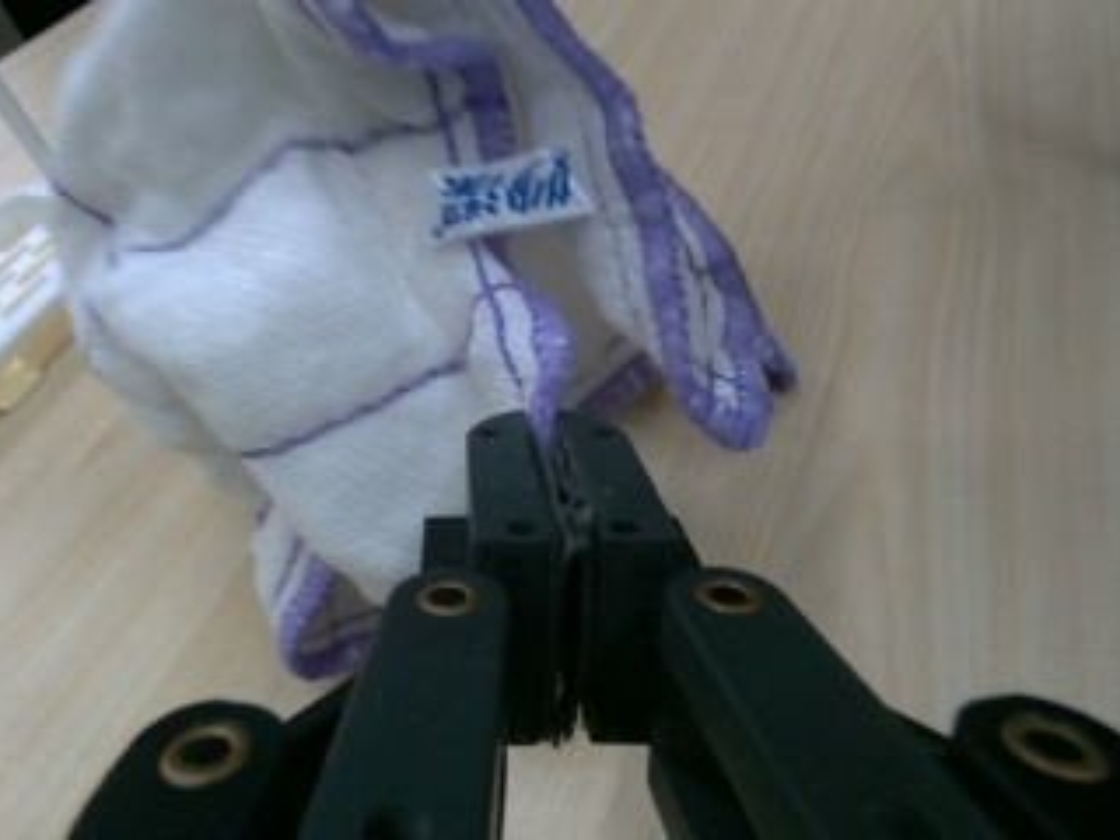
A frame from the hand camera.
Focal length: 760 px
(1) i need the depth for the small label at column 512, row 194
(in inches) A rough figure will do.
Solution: 5 inches.
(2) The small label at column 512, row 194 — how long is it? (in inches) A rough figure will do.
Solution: My estimate is 1 inch.
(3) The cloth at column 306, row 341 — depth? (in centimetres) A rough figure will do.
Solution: Maybe 13 centimetres.
